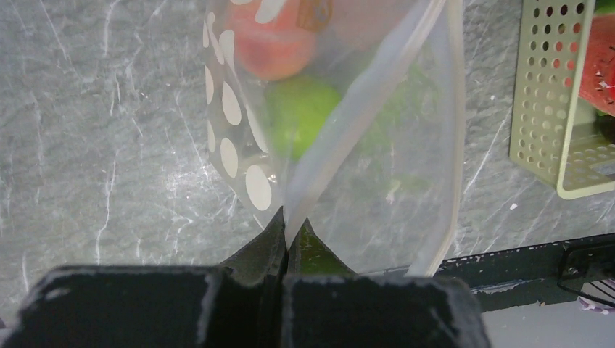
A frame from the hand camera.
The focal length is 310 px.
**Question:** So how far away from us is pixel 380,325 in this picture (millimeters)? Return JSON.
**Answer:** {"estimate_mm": 31}

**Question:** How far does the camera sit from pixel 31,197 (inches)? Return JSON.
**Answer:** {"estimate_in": 13.1}

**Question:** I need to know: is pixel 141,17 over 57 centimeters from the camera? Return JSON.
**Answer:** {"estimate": false}

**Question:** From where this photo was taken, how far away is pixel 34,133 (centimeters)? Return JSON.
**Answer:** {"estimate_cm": 30.7}

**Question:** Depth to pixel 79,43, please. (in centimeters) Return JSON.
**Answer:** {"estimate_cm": 28.1}

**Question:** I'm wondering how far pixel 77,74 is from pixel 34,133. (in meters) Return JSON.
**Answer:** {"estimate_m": 0.078}

